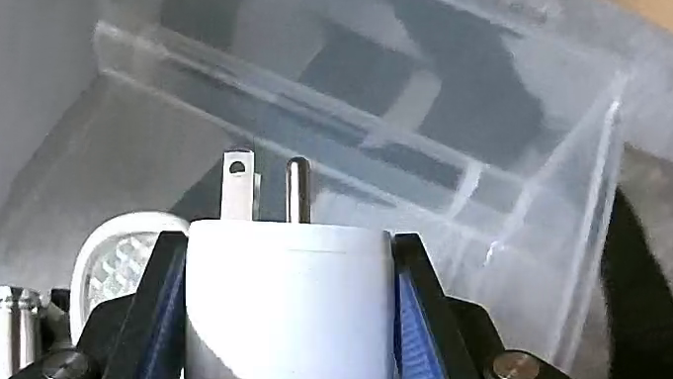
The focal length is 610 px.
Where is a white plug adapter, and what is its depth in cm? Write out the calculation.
Position in the image: (287, 303)
Endpoints: (186, 270), (392, 272)
Size in the image = √((392 - 186)² + (272 - 270)²) = 206 px
Physical size ≈ 3.5 cm
Distance from the camera = focal length · physical size / size in the image = 610 · 3.5 / 206 = 10.4 cm
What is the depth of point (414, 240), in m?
0.111
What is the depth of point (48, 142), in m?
0.196
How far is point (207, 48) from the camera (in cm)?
19.7
